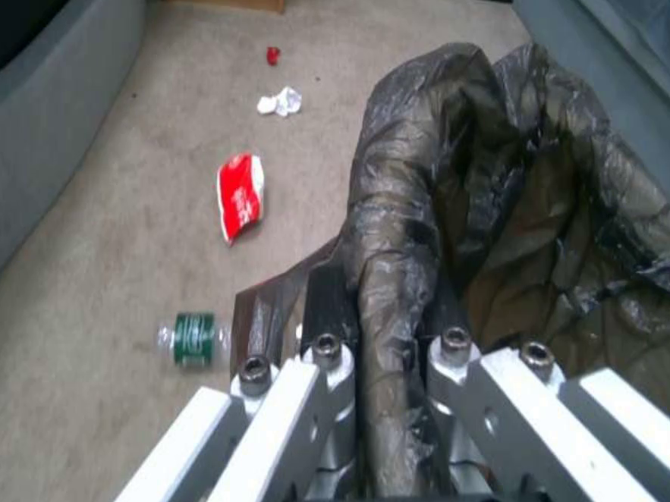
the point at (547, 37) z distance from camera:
1278 mm.
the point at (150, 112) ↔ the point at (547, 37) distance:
1286 mm.
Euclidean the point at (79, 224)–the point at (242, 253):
312 mm.
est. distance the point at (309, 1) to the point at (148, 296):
1033 mm.
